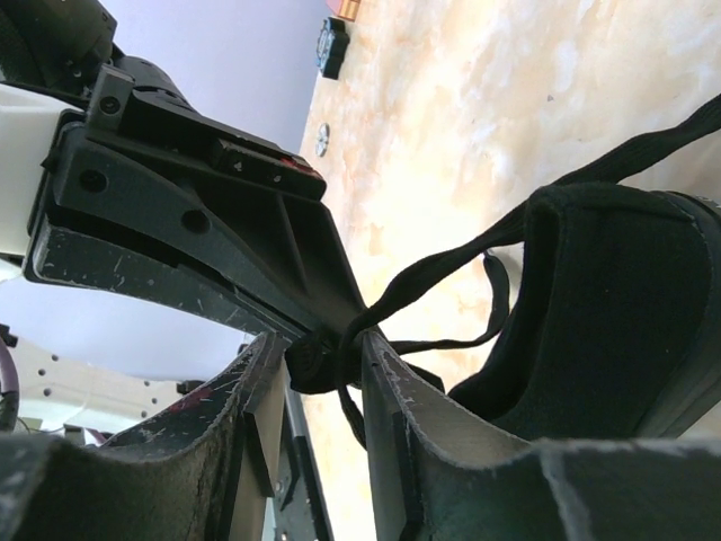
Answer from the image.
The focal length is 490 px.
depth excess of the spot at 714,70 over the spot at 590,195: 4 centimeters
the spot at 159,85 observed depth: 22 centimeters
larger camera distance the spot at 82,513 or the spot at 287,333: the spot at 287,333
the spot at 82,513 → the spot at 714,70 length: 22 centimeters
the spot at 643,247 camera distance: 14 centimeters
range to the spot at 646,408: 15 centimeters
